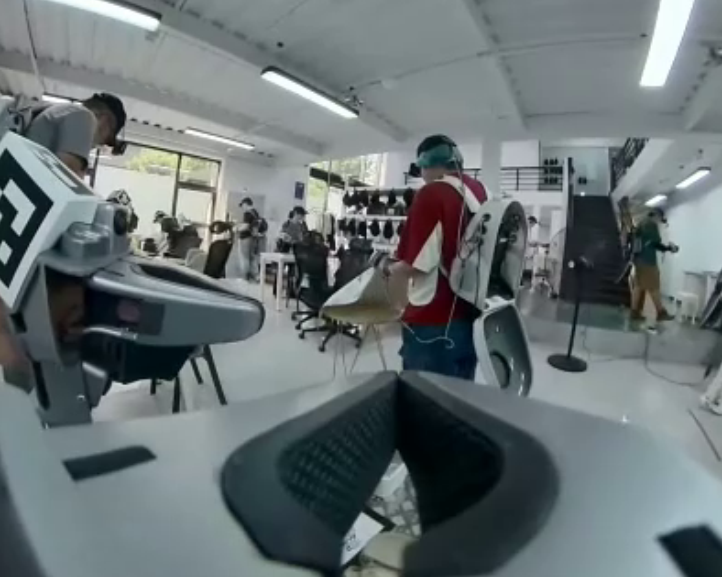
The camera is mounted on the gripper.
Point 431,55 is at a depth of 1.9 m.
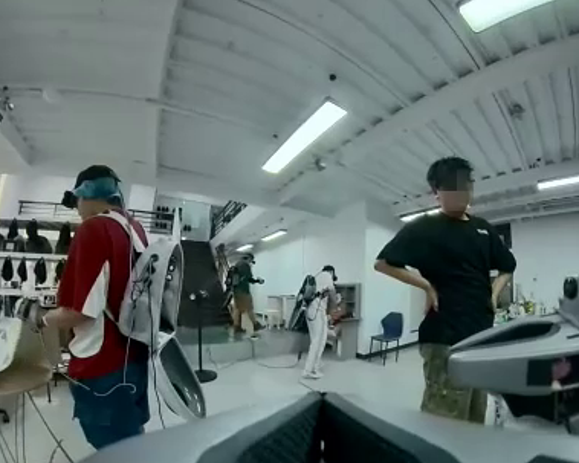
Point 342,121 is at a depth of 2.3 m.
